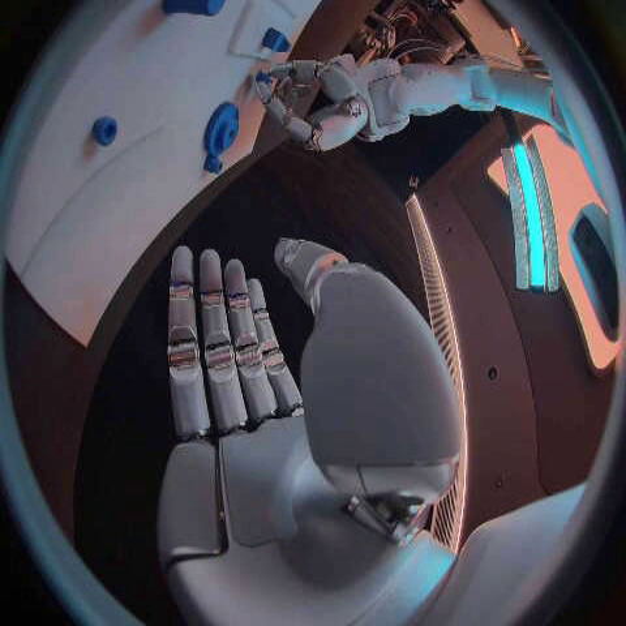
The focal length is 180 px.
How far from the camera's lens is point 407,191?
263.8cm

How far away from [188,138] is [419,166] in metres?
3.503

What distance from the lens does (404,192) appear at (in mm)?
2668

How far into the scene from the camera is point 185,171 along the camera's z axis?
0.153m

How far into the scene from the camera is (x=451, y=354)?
1.410 m

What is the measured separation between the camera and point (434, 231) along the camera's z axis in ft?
6.759

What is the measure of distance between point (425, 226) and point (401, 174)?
92.2 cm

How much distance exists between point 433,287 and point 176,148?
2505mm

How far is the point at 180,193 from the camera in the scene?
0.167m

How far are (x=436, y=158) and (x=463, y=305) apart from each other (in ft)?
7.181

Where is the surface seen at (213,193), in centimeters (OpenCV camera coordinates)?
(-17.8, -17.9, 27.3)

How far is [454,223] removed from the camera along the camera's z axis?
1.732 meters

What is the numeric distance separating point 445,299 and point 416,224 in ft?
4.273

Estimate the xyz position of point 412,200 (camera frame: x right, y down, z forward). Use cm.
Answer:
(195.1, -167.1, 267.0)

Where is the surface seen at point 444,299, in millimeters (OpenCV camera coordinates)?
(1616, -122, 1712)

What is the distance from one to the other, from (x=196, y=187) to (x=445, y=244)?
8.685 feet

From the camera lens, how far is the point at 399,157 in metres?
2.283

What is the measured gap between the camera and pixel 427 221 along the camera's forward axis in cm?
225.0
